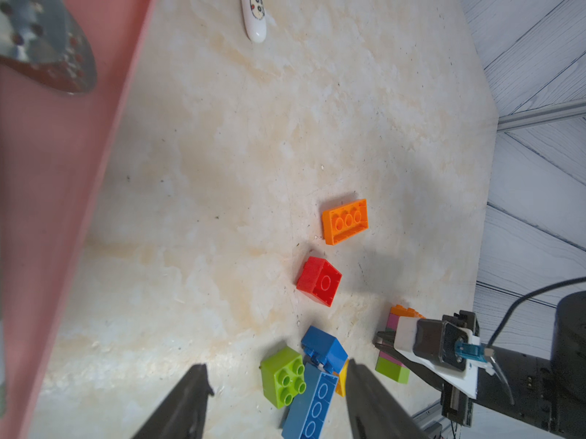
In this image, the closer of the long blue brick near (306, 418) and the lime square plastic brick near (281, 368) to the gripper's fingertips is the lime square plastic brick.
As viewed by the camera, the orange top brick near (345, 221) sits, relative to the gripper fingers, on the right.
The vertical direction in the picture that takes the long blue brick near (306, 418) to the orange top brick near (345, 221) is up.
